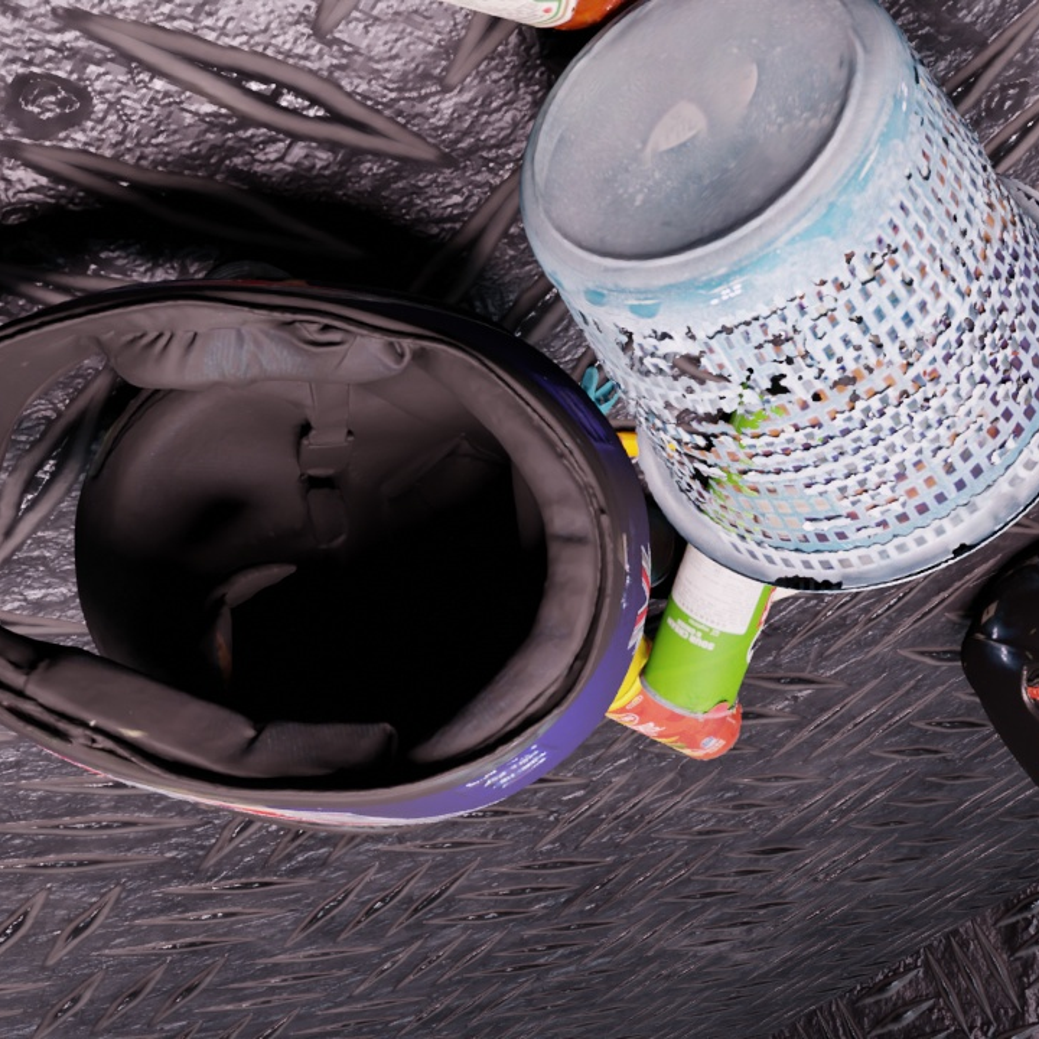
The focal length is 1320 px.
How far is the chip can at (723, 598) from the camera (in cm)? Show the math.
Edges: (647, 423), (653, 697)
Actual size parallel to the image plane ≈ 18.2 cm
Size in the image = √((653 - 647)² + (697 - 423)²) = 274 px
Distance = focal length · actual size / size in the image = 1320 · 18.2 / 274 = 87.7 cm
